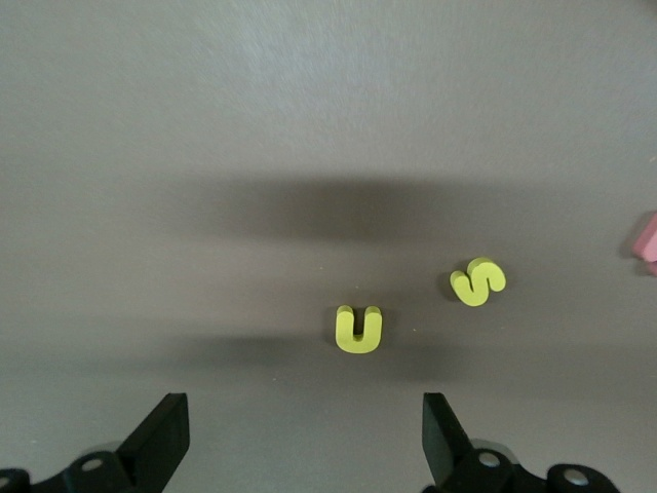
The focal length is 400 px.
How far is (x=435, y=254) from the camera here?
0.20 meters

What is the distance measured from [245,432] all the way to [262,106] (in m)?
0.18

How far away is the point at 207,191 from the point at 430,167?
106 millimetres

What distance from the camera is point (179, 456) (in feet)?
0.47

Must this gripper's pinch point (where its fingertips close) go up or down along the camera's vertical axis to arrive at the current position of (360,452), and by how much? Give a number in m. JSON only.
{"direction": "down", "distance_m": 0.058}

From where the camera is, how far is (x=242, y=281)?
0.670ft

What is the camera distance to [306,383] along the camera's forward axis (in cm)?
22.3

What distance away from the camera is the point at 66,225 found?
0.20 meters

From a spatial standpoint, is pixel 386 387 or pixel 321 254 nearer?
pixel 321 254

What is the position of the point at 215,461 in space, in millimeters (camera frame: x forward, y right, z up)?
(239, -71, -128)

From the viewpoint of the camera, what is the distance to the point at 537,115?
0.18 meters

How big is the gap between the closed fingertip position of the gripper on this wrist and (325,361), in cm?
5.4

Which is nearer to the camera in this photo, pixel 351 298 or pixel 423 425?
pixel 423 425

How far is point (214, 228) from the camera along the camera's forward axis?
0.643ft

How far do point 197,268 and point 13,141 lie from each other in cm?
10.2

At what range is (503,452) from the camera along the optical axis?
0.776ft

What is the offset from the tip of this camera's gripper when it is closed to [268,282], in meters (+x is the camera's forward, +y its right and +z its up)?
(0.040, -0.022, 0.046)

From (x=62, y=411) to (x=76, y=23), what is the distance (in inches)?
8.07

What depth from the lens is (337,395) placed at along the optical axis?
0.23 meters

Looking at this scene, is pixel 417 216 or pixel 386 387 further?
pixel 386 387

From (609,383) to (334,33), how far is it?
0.23 m

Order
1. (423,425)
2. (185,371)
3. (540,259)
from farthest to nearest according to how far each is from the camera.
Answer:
(185,371) → (540,259) → (423,425)

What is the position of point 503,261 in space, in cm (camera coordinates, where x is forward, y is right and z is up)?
(20.1, 8.7, -0.5)

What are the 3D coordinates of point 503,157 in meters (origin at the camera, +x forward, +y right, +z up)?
(0.185, 0.080, 0.044)

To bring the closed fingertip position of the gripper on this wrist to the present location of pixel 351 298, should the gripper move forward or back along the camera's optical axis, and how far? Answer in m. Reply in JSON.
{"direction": "forward", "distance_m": 0.043}

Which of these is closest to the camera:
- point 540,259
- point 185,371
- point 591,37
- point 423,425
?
point 423,425

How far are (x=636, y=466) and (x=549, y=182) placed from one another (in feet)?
0.62
